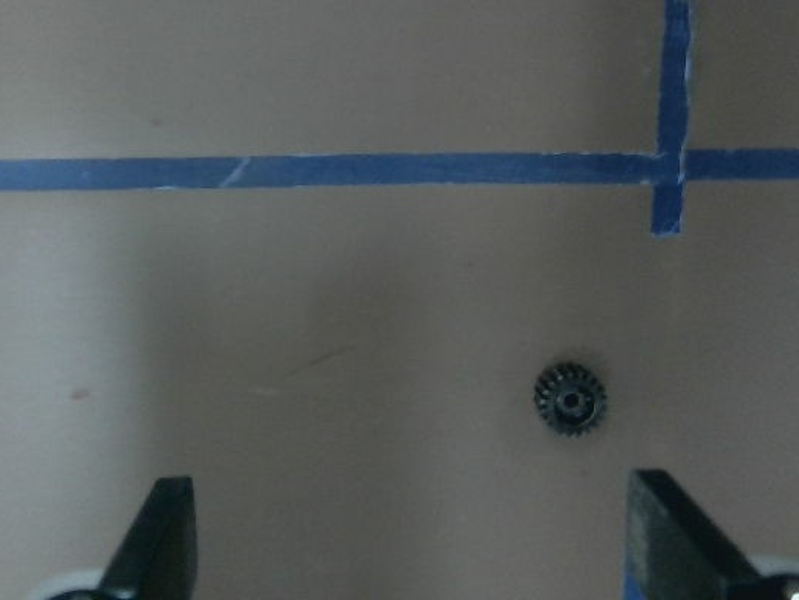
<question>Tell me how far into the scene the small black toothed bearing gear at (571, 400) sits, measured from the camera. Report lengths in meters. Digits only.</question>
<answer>0.236</answer>
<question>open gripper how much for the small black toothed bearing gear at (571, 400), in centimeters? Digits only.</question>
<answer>2.5</answer>
